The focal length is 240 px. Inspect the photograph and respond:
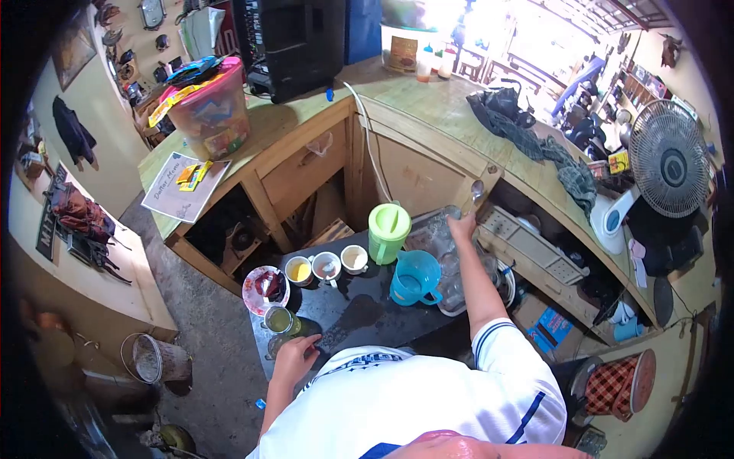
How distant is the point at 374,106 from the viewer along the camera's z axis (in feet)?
2.521

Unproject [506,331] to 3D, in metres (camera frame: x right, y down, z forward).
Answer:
(0.224, 0.179, 0.317)

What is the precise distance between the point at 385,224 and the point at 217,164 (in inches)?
20.14

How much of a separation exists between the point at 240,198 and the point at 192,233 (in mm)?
250

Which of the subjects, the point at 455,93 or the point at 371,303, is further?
the point at 455,93

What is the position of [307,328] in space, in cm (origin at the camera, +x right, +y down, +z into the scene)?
(-19.8, 32.0, 65.3)

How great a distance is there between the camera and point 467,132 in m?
0.693

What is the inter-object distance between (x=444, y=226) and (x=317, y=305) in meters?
0.486

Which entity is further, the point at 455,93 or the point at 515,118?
the point at 455,93

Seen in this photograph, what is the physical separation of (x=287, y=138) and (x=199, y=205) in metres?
0.327

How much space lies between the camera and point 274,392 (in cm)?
35.6

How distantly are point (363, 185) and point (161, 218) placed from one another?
913 millimetres

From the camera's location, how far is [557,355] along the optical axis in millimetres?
965

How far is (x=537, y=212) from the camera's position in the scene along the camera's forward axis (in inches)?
33.23

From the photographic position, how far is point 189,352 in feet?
3.698

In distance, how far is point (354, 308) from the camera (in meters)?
0.687

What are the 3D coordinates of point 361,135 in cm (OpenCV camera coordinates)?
(-4.2, -36.0, 92.1)

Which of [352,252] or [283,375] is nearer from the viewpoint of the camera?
[283,375]

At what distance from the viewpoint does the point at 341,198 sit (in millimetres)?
1306

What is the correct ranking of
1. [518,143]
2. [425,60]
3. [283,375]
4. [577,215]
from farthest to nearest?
[425,60] → [518,143] → [577,215] → [283,375]

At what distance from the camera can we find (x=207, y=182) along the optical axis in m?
0.527

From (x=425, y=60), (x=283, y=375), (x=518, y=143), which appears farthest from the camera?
(x=425, y=60)

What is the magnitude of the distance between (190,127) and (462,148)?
2.577 feet
